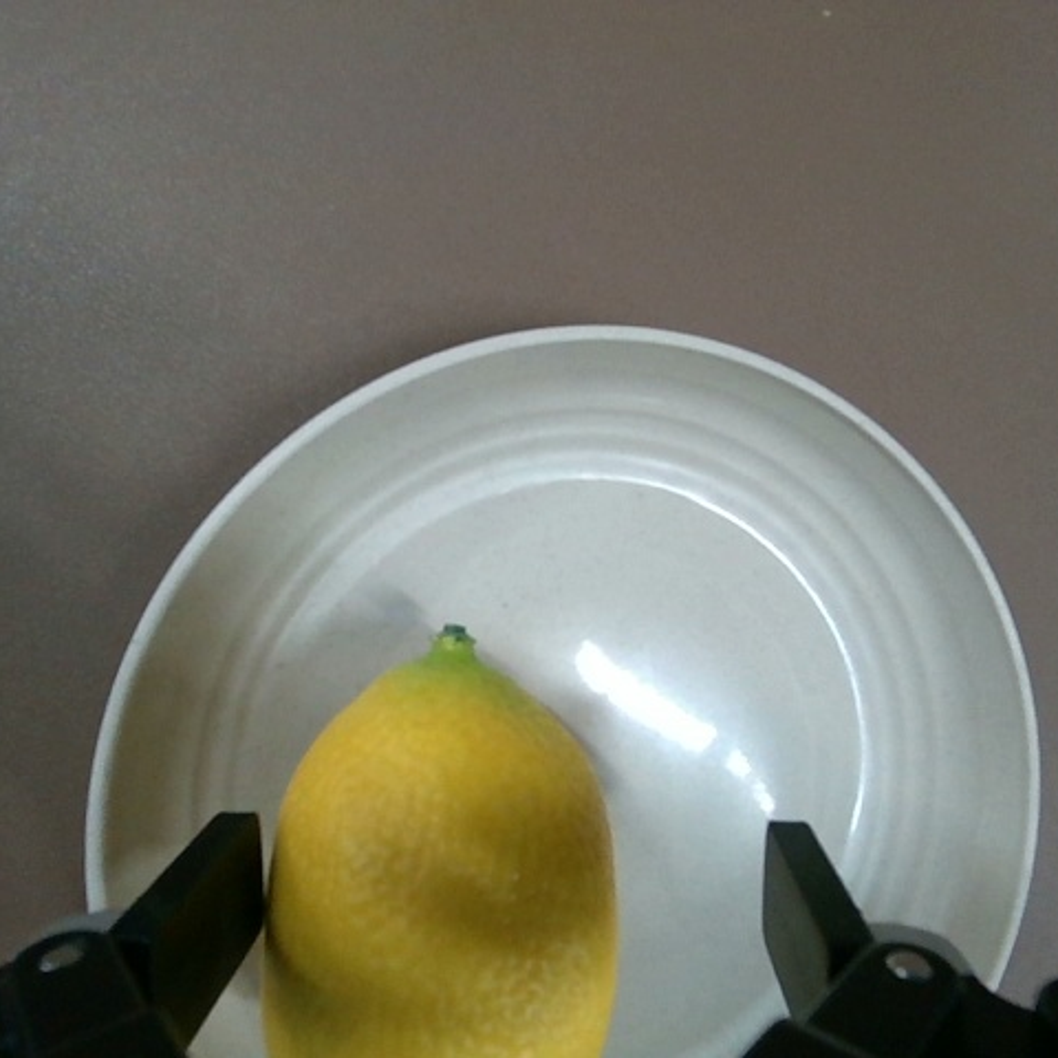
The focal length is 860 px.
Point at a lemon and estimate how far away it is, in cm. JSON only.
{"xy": [441, 871], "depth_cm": 13.1}
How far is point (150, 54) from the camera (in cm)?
17.5
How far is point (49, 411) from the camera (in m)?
0.171
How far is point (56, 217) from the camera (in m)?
0.171
